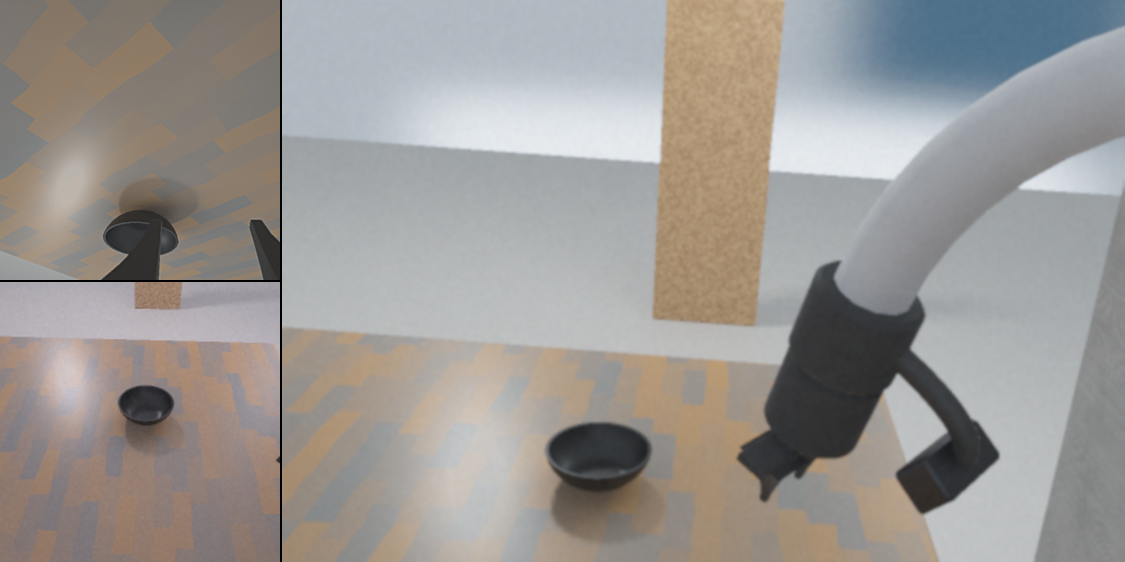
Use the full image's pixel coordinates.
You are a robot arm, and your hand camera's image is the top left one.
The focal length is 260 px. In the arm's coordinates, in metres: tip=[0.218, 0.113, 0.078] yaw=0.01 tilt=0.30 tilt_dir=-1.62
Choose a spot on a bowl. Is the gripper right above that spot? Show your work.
Bowl: at (135, 231)
Where the gripper would land: (195, 57)
Gap right in the picture ≈ -0.068 m
Gap up in the picture ≈ -0.249 m
Picture right, in the arm's axes = (cos(yaw), sin(yaw)) = (cos(0.01), sin(0.01)) = (1.000, 0.010)
Picture up, in the arm's axes = (-sin(yaw), cos(yaw)) = (-0.010, 1.000)
Move = gap right × picture right + gap up × picture up = -0.068 × (1.000, 0.010) + (-0.249) × (-0.010, 1.000) = (-0.066, -0.250) m
Goal = tip + move = (0.218, 0.113) + (-0.066, -0.250) = (0.152, -0.137) m
Length of the move = √((-0.066)² + (-0.250)²) = 0.259 m
Lined up (within 0.02 m)? 0.259 ≥ 0.02, so no
